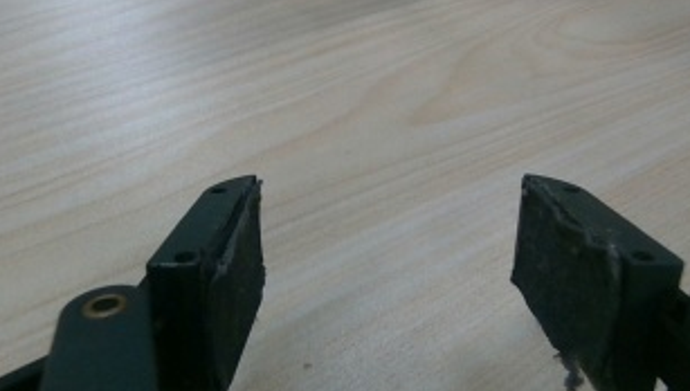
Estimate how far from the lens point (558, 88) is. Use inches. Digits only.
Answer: 7.1
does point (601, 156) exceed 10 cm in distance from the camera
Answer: Yes
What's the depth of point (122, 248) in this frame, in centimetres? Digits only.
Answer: 13.4
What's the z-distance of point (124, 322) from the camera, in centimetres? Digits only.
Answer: 6.3
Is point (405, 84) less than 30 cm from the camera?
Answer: Yes
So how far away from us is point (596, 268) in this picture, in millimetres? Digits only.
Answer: 73
